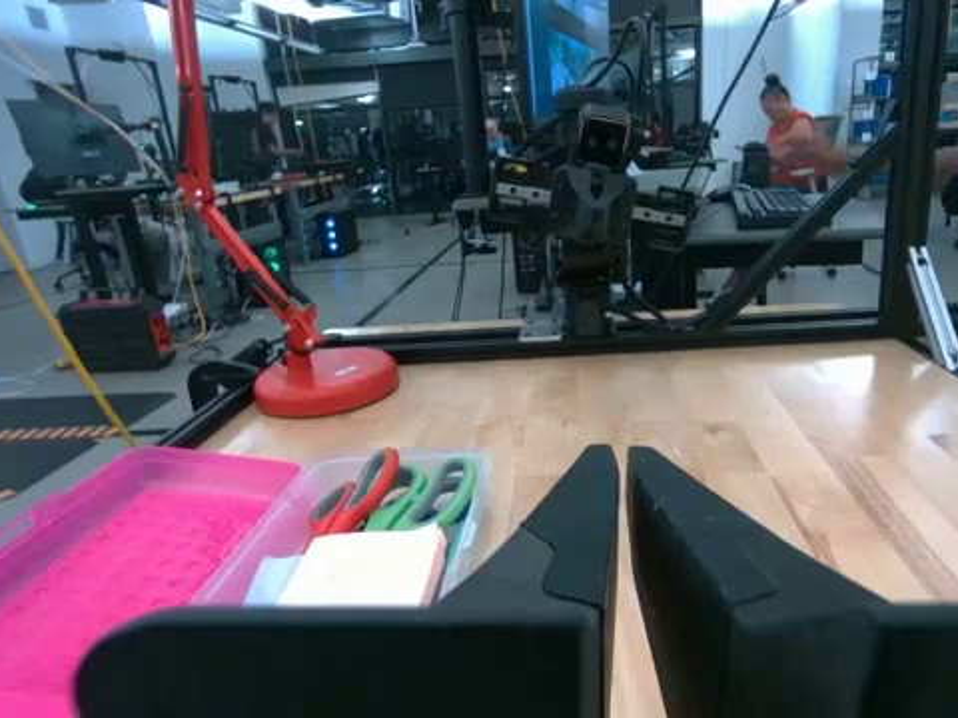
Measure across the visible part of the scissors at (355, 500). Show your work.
Actual size ≈ 6.7 cm
Endpoints: (315, 535), (398, 464)
Size in pixels = sqrt((398 - 315)^2 + (535 - 464)^2) = 109 px
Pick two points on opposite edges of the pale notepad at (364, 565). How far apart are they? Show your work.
Actual size ≈ 7.6 cm
Endpoints: (298, 565), (442, 565)
Size in pixels = 442 - 298 = 144 px
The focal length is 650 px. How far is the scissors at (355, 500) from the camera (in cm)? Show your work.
Depth = focal length * actual size / size in pixels = 650 * 6.7 / 109 = 40.0 cm
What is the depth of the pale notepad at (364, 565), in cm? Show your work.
Depth = focal length * actual size / size in pixels = 650 * 7.6 / 144 = 34.3 cm
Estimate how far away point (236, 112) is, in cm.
479.8
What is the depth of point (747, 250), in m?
1.090
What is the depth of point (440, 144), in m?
5.204
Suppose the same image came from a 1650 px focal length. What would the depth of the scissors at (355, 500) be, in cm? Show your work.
Depth = focal length * actual size / size in pixels = 1650 * 6.7 / 109 = 101.4 cm
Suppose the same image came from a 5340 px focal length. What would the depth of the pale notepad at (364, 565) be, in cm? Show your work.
Depth = focal length * actual size / size in pixels = 5340 * 7.6 / 144 = 281.8 cm
